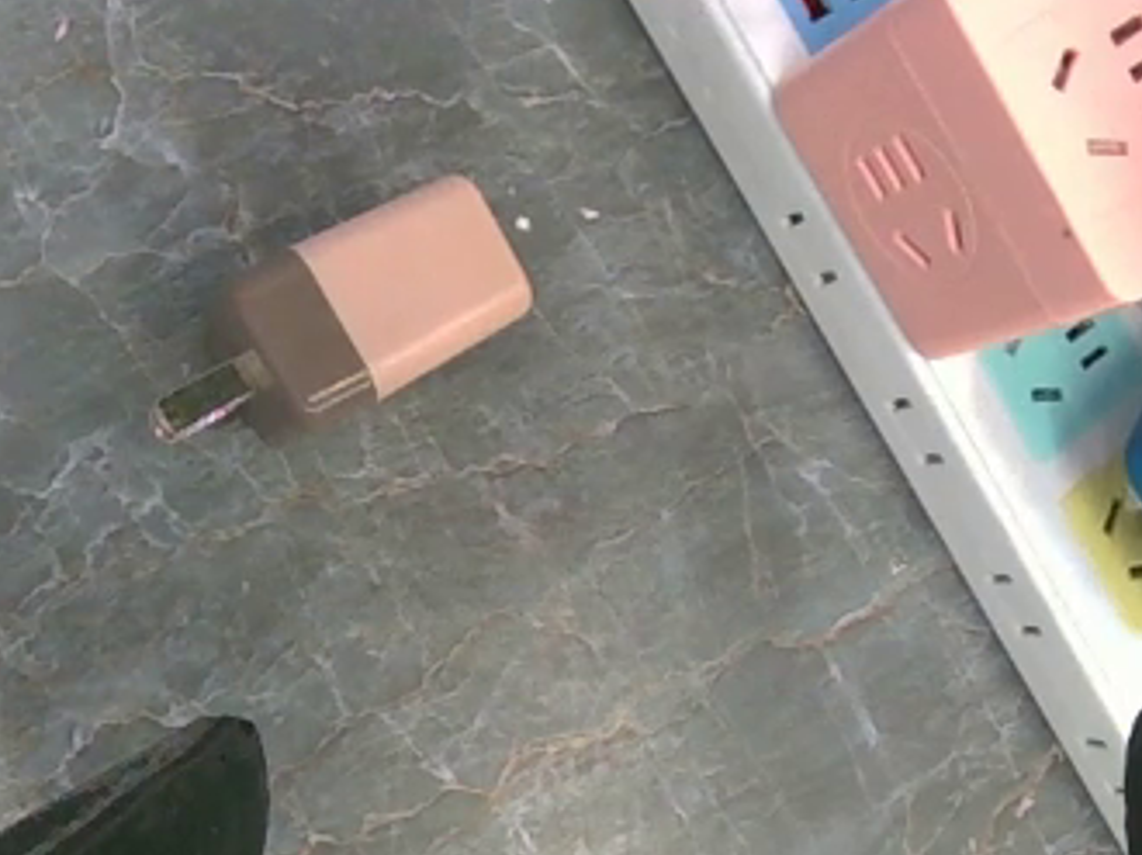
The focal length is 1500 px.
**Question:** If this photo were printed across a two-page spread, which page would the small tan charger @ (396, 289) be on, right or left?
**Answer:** left

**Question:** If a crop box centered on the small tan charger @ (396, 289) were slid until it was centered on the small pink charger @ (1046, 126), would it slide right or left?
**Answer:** right

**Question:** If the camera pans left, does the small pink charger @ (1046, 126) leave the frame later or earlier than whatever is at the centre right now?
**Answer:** earlier

